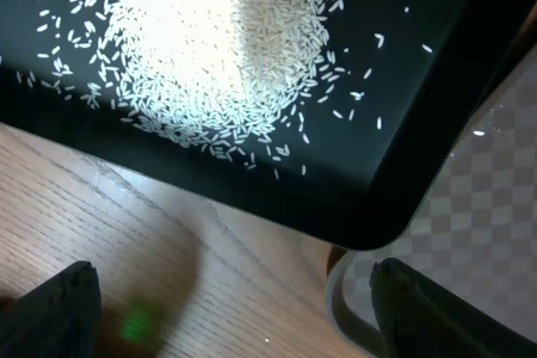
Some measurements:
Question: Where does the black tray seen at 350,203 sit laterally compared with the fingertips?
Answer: Right by 73 millimeters

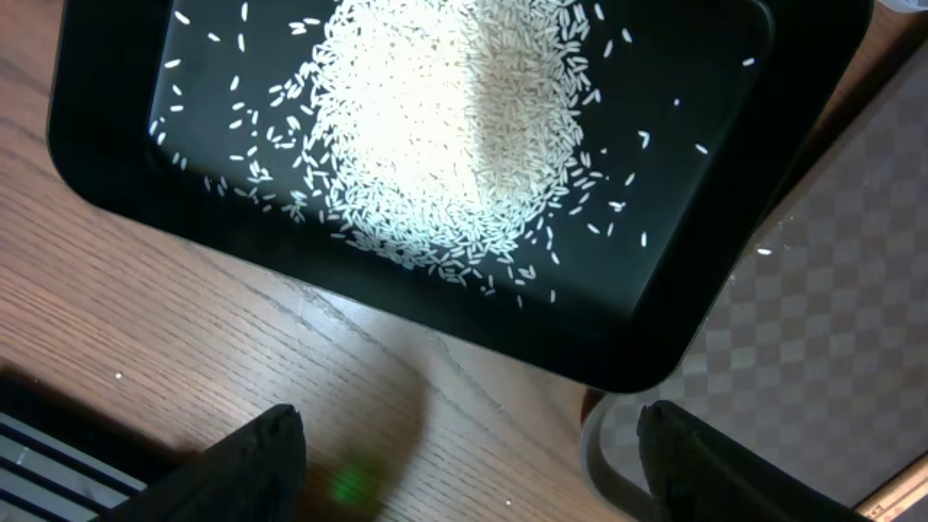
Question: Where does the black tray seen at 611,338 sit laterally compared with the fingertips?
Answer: Right by 73 millimeters

